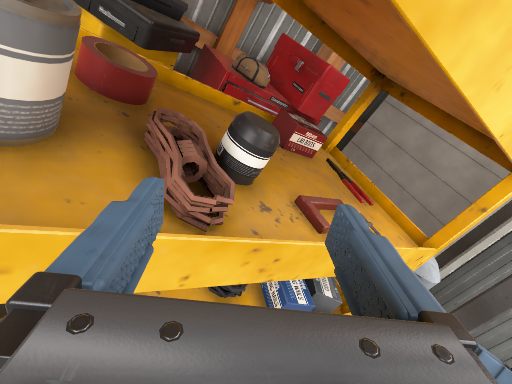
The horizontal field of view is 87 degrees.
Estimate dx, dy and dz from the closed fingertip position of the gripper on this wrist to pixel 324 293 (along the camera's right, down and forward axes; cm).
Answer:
(17.4, 24.1, 52.1)

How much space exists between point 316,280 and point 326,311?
0.287 feet

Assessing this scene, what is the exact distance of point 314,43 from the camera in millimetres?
1856

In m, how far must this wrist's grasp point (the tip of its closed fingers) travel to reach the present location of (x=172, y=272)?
0.14

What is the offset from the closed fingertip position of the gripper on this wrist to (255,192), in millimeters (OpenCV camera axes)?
(3, -11, 266)

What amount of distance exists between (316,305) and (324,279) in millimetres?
70

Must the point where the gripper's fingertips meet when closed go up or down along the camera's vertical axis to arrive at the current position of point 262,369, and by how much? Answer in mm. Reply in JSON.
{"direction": "down", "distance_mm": 22}

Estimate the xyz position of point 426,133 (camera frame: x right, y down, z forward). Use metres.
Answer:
(1.202, -0.412, 1.906)

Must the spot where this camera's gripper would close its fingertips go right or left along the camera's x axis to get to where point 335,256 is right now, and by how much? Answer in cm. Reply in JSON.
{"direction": "right", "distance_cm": 4.6}

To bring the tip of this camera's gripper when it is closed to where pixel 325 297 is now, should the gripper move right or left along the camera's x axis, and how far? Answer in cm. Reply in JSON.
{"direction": "right", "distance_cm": 17.6}

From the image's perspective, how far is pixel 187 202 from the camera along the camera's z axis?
264 mm

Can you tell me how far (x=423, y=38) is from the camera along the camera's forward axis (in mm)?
180

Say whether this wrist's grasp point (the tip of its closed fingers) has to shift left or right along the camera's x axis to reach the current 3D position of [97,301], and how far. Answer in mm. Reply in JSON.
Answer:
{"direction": "left", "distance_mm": 31}

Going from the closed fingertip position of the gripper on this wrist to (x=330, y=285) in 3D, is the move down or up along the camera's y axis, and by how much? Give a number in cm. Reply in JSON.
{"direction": "down", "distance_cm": 23.5}

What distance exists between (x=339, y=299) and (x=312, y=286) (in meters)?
0.08

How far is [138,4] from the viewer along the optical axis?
2.810ft

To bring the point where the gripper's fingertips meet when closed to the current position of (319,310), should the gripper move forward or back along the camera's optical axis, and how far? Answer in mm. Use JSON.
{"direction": "forward", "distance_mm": 547}

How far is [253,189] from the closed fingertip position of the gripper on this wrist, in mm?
271

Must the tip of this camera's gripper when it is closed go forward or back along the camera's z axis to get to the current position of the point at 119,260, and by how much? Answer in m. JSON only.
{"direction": "back", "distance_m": 0.066}

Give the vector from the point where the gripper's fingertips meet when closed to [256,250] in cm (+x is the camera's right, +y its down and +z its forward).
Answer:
(0.4, 5.0, 13.4)
